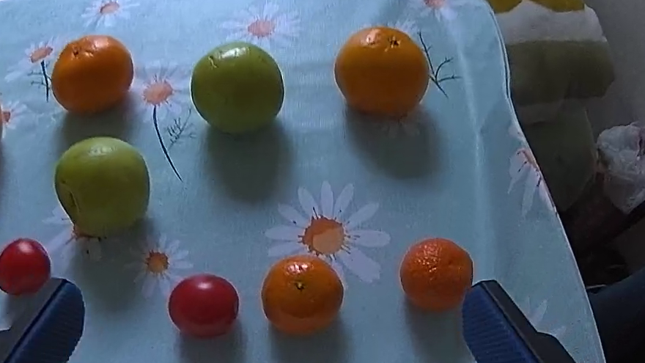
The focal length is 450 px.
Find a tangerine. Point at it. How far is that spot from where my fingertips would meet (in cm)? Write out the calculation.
Where the fingertips would meet: at (273, 282), depth ≈ 12.9 cm
Tangerine: at (380, 68), depth ≈ 25.2 cm
Forward = object depth − fingertip depth = 25.2 − 12.9 = 12.3 cm
Right of the fingertips ≈ 6.3 cm
Down from the fingertips ≈ -8.8 cm
Distance = √(forward² + right² + down²) = √(12.3² + 6.3² + (-8.8)²) = 16.4 cm
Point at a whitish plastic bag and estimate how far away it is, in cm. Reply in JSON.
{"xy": [636, 155], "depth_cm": 54.4}
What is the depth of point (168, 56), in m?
0.33
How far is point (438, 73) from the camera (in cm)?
30.3
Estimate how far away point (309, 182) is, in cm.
25.7
